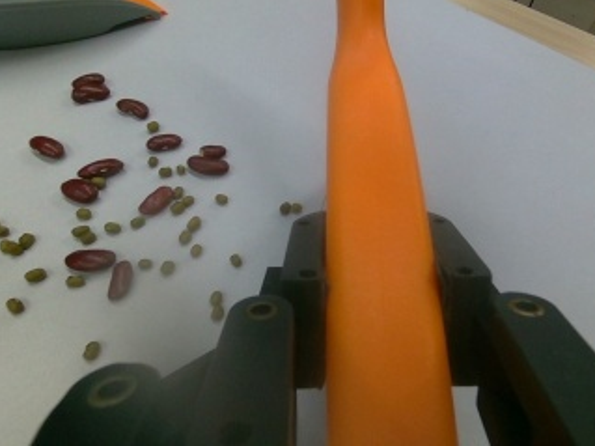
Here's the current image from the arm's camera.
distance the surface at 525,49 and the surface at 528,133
89 millimetres
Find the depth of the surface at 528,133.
210 millimetres
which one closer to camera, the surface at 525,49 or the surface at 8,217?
the surface at 8,217
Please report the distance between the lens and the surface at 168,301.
145 millimetres
